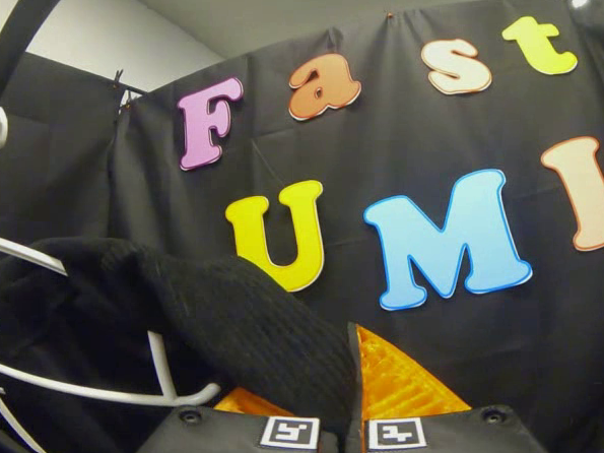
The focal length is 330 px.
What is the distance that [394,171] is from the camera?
0.729 metres

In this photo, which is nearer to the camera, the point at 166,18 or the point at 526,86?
the point at 526,86

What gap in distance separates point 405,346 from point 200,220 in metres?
0.668

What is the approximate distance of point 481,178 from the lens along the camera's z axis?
24.76 inches

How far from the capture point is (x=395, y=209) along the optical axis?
70.5 cm

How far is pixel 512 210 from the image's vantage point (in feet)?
1.917

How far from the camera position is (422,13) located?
2.655 feet

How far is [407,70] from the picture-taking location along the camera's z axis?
781 mm

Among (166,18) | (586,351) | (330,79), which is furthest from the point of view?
(166,18)

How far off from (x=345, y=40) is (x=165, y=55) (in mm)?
1767

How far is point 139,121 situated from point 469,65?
118.4 cm

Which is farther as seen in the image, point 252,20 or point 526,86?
point 252,20

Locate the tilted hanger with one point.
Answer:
(25,372)

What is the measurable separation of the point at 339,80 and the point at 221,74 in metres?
0.480

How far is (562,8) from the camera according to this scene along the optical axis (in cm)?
56.2

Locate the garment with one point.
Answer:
(240, 323)

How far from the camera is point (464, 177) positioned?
64.8 cm

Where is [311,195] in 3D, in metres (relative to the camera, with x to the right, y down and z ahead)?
(0.022, -0.087, 0.809)

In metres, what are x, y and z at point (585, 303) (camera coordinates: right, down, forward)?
(0.574, 0.211, 0.469)

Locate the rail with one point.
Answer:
(27, 19)
